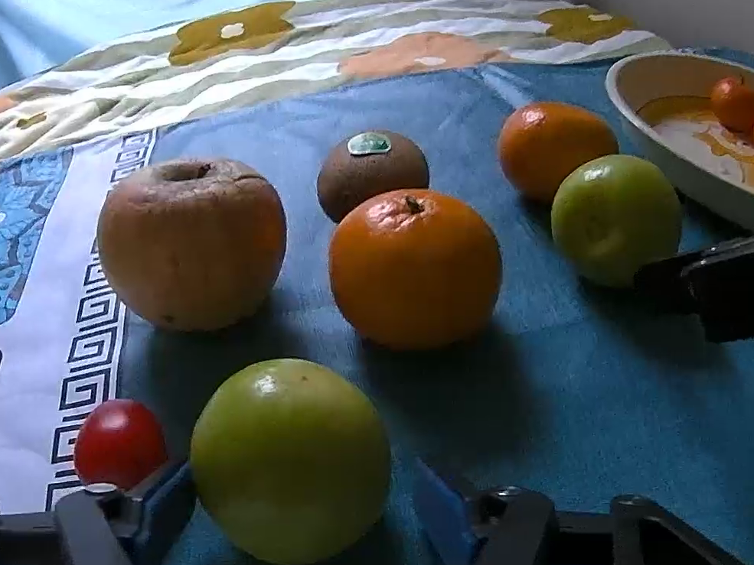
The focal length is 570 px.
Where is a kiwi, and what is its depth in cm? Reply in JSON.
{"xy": [367, 164], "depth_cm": 23.9}
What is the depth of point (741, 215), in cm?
20.6
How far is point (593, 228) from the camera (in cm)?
19.3
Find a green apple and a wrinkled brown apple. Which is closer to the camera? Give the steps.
Green apple: pixel (291, 450), depth ≈ 13.1 cm
Wrinkled brown apple: pixel (189, 233), depth ≈ 19.3 cm
Compare the depths: 13.1 < 19.3
Closer: green apple
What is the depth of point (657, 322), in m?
0.20
